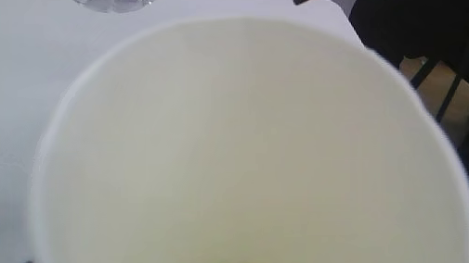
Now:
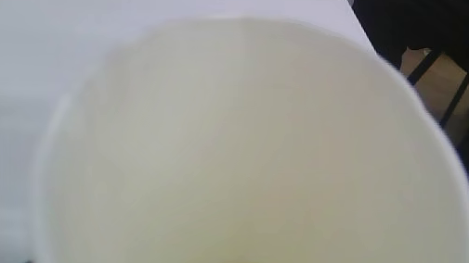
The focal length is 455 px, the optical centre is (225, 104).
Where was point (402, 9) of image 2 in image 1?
[398, 19]
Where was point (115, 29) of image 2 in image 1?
[126, 37]
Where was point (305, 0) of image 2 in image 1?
[302, 8]
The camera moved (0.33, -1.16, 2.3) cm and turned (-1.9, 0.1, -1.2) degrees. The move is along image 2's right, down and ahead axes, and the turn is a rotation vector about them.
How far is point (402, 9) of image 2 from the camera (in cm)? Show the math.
Same point in image 1: (398, 19)
Lens distortion: small
Corrected for the turn = (398, 19) rotated by (1.9, -0.1, 1.2) degrees = (400, 7)
Parallax in x = 400 - 402 = -2 px, too small to triangulate
Estimated depth ≈ 105.4 cm
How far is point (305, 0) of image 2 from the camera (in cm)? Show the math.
Same point in image 1: (302, 8)
Lens distortion: small
Corrected for the turn = (302, 8) rotated by (1.9, -0.1, 1.2) degrees = (304, -6)
Parallax in y = -6 - 0 = -6 px, too small to triangulate
Estimated depth ≈ 46.1 cm
